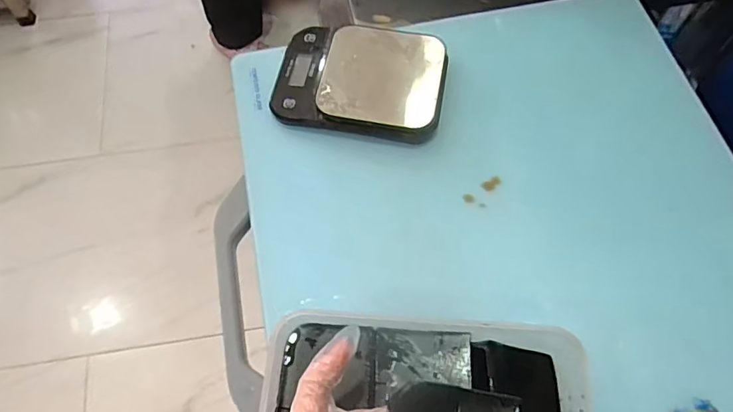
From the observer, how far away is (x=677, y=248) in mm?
524

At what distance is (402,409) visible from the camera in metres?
0.296

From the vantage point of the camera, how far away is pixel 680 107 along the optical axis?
0.587 metres

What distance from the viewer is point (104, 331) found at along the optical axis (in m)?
1.281

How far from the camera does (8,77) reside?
1.657 m

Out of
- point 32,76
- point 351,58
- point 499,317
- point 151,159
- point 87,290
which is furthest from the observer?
point 32,76

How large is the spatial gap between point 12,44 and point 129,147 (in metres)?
0.614

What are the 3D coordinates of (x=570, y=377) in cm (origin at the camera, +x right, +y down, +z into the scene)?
(16.4, 13.8, 41.6)

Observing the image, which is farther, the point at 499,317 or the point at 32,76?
the point at 32,76

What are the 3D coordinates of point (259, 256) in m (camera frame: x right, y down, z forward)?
(-0.110, 0.051, 0.529)

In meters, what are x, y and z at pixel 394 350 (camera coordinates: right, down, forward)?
(0.023, 0.120, 0.428)

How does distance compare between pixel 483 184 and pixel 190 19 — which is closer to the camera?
pixel 483 184

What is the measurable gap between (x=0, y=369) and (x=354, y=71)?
124.4cm

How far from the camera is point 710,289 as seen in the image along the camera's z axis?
0.509 metres

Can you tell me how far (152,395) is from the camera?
47.37 inches

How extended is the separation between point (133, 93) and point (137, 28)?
26.7 centimetres

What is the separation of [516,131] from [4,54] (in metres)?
1.793

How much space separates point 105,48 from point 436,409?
5.877 feet

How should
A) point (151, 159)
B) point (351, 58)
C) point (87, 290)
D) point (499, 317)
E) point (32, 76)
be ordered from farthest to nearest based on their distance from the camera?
1. point (32, 76)
2. point (151, 159)
3. point (87, 290)
4. point (351, 58)
5. point (499, 317)

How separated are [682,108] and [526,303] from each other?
0.296 metres

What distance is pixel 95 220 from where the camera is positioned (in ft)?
4.630

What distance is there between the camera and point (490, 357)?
44.1 centimetres
